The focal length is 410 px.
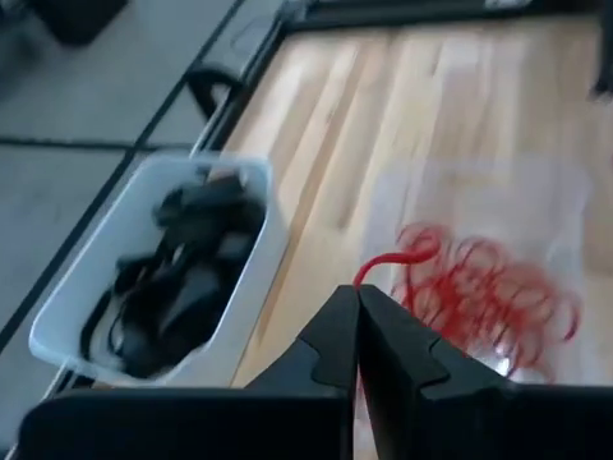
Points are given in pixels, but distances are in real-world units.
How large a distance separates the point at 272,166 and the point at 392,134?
135 mm

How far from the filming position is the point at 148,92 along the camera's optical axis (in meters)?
2.438

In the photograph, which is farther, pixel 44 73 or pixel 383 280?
pixel 44 73

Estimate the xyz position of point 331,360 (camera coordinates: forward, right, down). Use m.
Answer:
(0.065, 0.004, 0.021)

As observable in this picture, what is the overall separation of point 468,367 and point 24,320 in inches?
77.71

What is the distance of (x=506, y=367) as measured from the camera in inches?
10.93

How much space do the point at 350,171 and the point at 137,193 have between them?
0.676ft

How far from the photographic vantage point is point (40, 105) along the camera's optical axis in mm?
2727

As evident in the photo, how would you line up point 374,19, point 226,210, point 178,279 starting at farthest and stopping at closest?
point 374,19, point 226,210, point 178,279

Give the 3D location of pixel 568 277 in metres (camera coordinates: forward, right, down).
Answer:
(0.301, 0.197, 0.036)

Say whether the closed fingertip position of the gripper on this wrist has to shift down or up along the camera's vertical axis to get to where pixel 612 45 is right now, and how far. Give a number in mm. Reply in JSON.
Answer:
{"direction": "up", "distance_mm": 112}

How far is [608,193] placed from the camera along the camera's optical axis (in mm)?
331

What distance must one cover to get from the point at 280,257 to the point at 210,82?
29.5 cm

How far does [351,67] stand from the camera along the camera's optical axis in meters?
0.532

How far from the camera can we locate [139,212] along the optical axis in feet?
1.266

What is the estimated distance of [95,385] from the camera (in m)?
0.350

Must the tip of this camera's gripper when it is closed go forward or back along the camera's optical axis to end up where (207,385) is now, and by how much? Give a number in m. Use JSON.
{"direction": "forward", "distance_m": 0.190}

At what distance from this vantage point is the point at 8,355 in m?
1.563

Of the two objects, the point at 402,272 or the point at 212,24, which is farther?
the point at 212,24

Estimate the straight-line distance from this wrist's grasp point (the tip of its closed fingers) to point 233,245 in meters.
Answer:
0.232

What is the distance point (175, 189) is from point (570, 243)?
0.347 meters

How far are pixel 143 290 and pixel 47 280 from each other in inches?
67.41

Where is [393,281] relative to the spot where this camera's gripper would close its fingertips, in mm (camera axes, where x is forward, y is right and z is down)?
(230, 58, 23)

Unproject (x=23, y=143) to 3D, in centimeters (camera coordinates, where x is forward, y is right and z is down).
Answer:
(247.4, -165.8, -50.6)

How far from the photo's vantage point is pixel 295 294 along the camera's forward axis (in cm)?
36.0

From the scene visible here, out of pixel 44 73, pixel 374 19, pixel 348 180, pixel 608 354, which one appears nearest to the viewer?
pixel 608 354

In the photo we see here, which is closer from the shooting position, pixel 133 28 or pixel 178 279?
pixel 178 279
